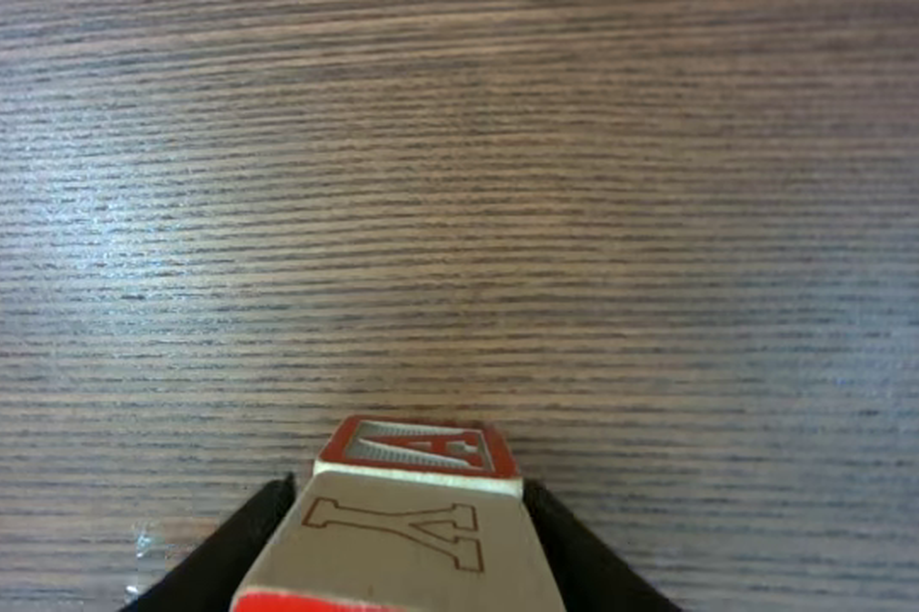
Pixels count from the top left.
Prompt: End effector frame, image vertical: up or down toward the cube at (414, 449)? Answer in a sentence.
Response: In this camera frame, the fingers aim at the cube at (414, 449) once they move up.

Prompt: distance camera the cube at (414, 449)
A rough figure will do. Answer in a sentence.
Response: The image puts the cube at (414, 449) at a depth of 0.09 metres.

